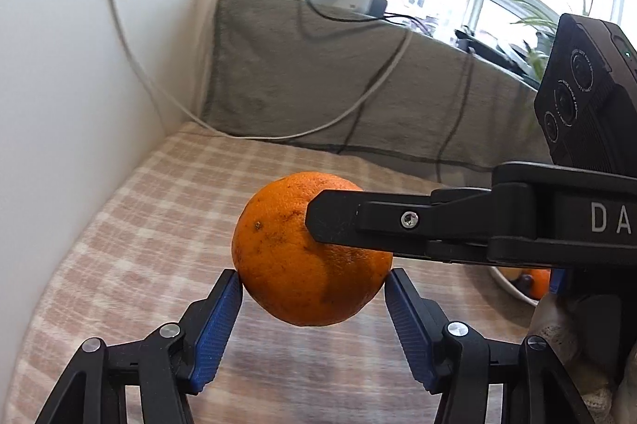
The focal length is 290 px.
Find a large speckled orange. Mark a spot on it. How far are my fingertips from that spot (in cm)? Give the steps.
Where the fingertips would meet: pixel (314, 274), depth ≈ 13.1 cm
Large speckled orange: pixel (305, 281), depth ≈ 9.9 cm
Forward = object depth − fingertip depth = 9.9 − 13.1 = -3.2 cm
Right of the fingertips ≈ -0.3 cm
Down from the fingertips ≈ -0.6 cm
Total distance = √(forward² + right² + down²) = √((-3.2)² + (-0.3)² + (-0.6)²) = 3.3 cm
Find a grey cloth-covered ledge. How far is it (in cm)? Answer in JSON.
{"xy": [287, 69], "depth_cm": 34.7}
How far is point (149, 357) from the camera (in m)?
0.058
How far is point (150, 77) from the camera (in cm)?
25.5
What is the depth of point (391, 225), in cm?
7.8
